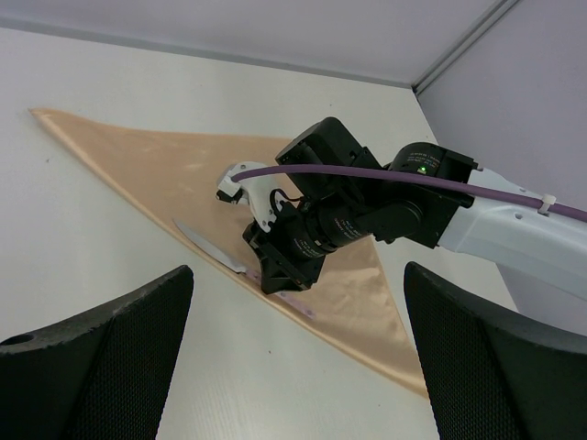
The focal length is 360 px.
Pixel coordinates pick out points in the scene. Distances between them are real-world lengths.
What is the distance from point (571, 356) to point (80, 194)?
19.00 inches

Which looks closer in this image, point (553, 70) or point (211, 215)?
point (211, 215)

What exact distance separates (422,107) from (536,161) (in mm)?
322

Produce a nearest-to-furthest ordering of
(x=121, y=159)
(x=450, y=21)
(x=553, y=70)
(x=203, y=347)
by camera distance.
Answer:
1. (x=203, y=347)
2. (x=121, y=159)
3. (x=553, y=70)
4. (x=450, y=21)

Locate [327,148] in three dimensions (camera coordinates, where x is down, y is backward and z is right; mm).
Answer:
(-65, -319, 26)

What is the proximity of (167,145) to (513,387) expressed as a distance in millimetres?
512

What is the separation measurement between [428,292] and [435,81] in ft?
3.056

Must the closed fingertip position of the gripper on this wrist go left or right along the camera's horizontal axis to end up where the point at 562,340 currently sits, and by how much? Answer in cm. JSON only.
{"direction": "right", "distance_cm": 5.6}

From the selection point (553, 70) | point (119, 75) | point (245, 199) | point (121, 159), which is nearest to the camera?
point (245, 199)

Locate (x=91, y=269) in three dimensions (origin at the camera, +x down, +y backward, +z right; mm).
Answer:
(53, -400, -232)

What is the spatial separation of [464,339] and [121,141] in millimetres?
495

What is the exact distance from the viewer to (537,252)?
0.894 feet

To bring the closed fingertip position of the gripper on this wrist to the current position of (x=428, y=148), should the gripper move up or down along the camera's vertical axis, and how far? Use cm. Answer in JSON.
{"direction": "up", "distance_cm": 8.4}

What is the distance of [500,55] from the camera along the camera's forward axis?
77.6cm

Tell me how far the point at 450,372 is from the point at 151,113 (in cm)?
52.9

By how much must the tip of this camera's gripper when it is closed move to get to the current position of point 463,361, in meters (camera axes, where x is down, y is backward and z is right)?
(0.018, 0.055, 0.045)

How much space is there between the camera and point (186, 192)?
1.615ft

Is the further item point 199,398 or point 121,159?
point 121,159

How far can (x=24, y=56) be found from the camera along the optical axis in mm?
465

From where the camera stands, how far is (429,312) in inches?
4.70

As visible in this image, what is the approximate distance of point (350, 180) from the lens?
315 mm

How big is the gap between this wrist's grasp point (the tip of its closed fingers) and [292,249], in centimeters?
24.7

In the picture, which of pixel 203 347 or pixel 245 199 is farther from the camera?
pixel 203 347

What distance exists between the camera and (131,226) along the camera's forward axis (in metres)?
0.440

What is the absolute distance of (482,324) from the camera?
85 millimetres

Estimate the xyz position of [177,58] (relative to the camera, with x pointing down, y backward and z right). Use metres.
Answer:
(-0.268, -0.583, -0.198)

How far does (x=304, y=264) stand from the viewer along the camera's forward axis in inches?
16.03
